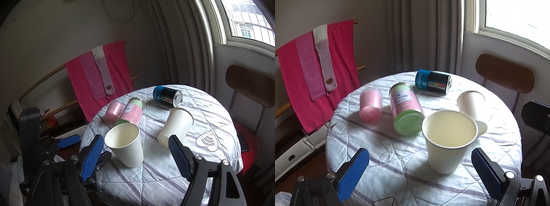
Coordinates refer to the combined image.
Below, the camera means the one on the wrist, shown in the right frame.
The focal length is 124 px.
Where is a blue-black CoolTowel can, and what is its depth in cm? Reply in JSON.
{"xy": [433, 82], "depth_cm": 36.8}
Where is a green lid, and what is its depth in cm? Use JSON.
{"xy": [406, 111], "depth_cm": 21.8}
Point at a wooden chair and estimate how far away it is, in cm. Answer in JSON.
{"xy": [505, 75], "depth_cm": 63.3}
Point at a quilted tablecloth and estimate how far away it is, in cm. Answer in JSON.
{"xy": [402, 169], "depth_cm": 18.9}
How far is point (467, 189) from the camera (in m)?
0.155
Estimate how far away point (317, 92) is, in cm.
72.6
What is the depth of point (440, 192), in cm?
15.5
